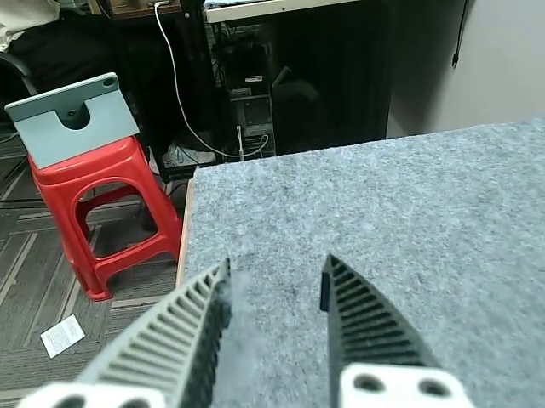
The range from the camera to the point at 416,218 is 30 centimeters.
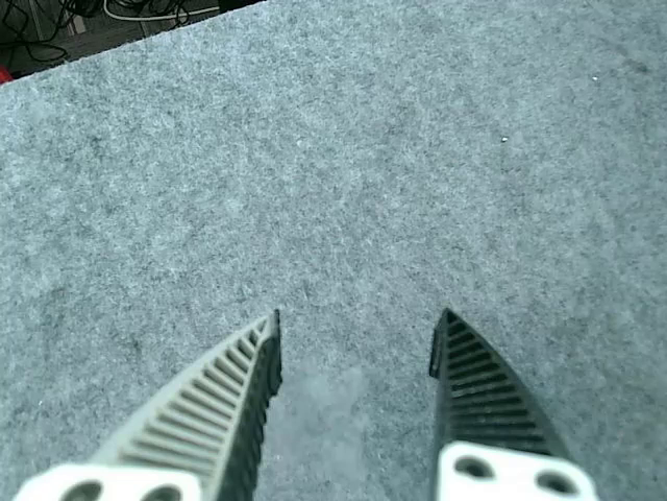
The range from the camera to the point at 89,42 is 120 centimeters.
